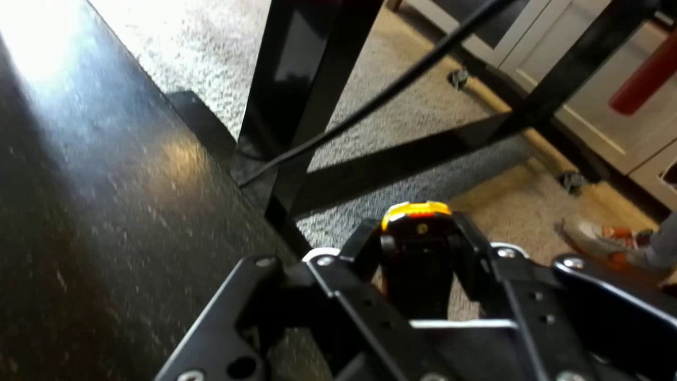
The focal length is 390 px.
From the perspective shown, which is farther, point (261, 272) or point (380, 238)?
point (380, 238)

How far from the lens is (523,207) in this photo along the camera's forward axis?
3.777 feet

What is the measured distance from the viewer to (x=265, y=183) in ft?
1.796

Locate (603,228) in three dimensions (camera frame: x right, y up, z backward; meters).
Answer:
(0.778, -0.106, -1.151)

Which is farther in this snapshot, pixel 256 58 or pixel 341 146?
pixel 256 58

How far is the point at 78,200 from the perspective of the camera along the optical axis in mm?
241

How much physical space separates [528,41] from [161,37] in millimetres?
1397

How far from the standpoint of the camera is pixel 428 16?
181.9 centimetres

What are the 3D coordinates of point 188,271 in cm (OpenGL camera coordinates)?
(-9.4, -4.8, -23.7)

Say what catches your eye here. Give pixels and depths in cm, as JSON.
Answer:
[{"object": "toy car", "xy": [421, 225], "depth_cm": 15.4}, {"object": "black table", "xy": [106, 227], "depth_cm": 23.7}, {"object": "shoe", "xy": [609, 238], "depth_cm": 112.6}]

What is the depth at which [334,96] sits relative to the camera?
18.44 inches

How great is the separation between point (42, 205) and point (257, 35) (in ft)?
3.989

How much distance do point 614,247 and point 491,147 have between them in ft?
1.491

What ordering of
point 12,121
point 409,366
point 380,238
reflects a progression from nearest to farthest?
point 409,366 < point 380,238 < point 12,121

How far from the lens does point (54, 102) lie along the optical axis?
28.2 cm

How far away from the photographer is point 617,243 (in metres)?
1.118

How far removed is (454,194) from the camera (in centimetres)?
105.0

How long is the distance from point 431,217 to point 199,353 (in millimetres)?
99
